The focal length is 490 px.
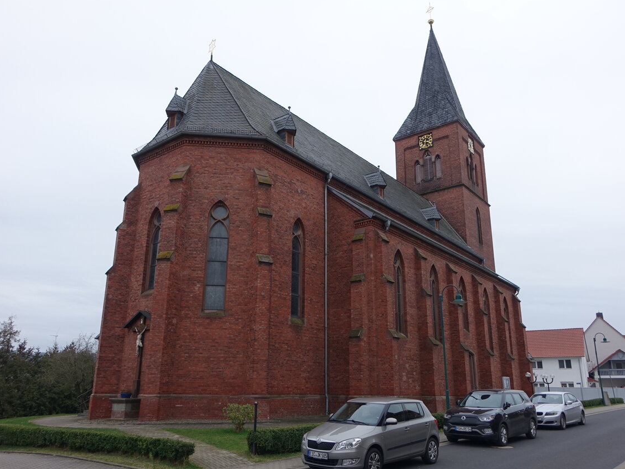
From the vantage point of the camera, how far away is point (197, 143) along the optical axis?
64.3 ft

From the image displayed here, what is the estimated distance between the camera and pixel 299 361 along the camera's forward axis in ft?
62.6

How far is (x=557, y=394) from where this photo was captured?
20230 millimetres

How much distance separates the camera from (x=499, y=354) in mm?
32090

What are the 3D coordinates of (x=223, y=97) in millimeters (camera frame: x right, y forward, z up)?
(-4025, 21999, 6202)

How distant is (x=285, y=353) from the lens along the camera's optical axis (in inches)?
731

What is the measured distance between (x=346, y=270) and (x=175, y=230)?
7.59m

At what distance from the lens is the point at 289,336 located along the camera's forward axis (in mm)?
18878

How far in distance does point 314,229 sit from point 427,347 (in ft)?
25.1

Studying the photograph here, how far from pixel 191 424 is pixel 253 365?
107 inches

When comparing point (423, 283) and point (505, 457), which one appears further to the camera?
point (423, 283)

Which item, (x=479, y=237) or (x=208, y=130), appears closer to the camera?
(x=208, y=130)

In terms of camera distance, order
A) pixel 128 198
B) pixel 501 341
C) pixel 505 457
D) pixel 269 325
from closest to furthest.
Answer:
pixel 505 457
pixel 269 325
pixel 128 198
pixel 501 341

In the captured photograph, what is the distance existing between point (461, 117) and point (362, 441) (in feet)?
116

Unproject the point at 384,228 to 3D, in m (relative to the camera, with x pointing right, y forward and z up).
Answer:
(3.27, 21.90, 0.29)

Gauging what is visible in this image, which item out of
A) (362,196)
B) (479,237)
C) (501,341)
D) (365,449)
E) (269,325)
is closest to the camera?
(365,449)

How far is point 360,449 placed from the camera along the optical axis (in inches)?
385

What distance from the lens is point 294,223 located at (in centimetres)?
2085

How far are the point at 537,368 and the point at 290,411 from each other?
5017 centimetres

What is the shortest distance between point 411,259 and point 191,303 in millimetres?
11385

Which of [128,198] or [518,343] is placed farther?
[518,343]

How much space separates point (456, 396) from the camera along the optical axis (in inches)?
965

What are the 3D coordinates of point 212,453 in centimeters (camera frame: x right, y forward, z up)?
(-240, 1161, -524)
